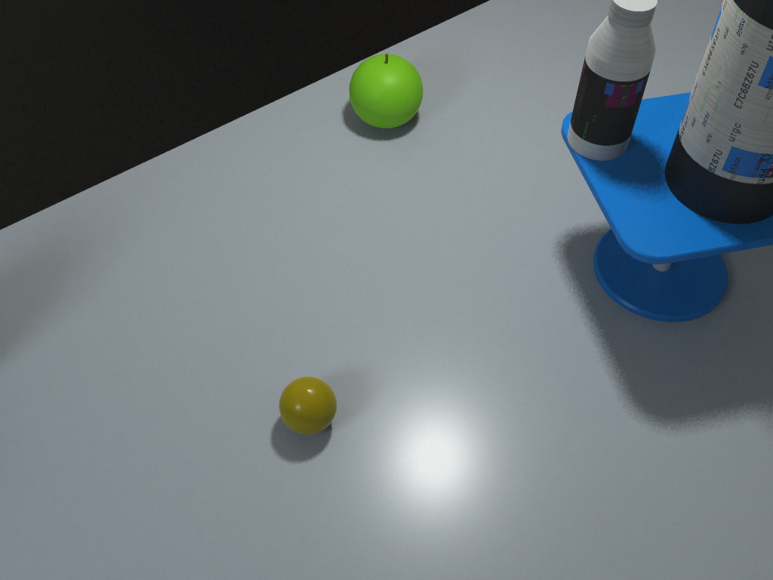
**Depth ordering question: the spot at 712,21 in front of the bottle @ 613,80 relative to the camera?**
Nope.

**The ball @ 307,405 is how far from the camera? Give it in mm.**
~633 millimetres.

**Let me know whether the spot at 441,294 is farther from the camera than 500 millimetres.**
Yep.

